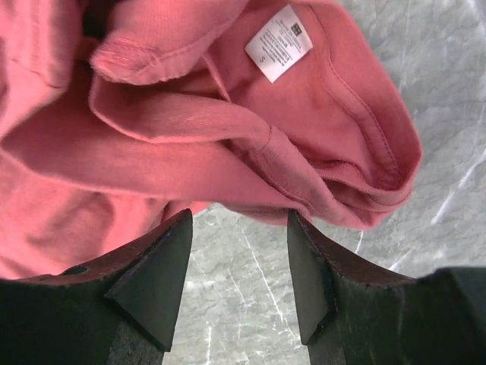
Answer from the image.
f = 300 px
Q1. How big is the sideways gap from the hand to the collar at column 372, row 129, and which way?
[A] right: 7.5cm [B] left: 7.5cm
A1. [A] right: 7.5cm

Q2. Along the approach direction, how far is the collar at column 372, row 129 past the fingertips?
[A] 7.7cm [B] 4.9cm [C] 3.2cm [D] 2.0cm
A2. [B] 4.9cm

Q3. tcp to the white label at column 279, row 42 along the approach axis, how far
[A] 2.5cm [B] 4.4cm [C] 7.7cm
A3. [C] 7.7cm

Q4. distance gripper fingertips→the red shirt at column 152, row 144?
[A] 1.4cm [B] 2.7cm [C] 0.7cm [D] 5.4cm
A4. [D] 5.4cm

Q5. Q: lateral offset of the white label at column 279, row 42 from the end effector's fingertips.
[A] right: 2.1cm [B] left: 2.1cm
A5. [A] right: 2.1cm

